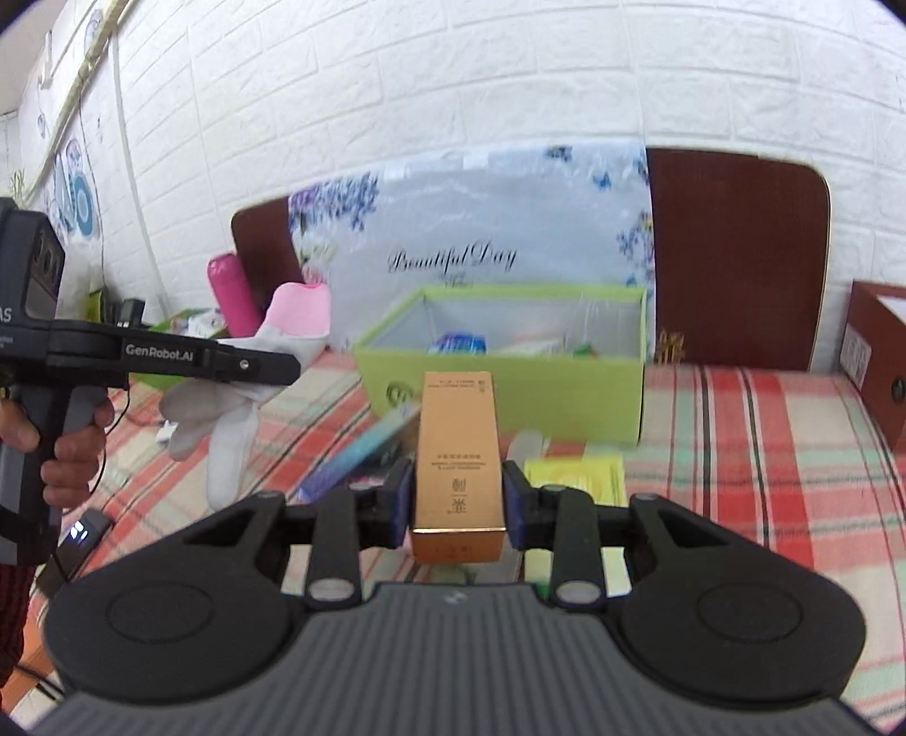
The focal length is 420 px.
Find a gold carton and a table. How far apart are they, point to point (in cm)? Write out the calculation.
Gold carton: pixel (457, 453), depth: about 13.8 cm
Table: pixel (765, 453), depth: about 29.3 cm
Offset in the image plane: about 27.8 cm
Depth offset = 29.3 - 13.8 = 15.5 cm
Total distance = sqrt(offset in the image plane^2 + depth offset^2) = sqrt(27.8^2 + 15.5^2) = 31.8 cm
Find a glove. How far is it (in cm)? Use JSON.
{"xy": [238, 397], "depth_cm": 20.4}
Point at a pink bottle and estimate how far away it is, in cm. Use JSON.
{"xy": [233, 295], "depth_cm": 61.6}
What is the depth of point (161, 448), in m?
0.470
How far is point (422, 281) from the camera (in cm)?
53.4
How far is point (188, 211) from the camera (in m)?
0.683
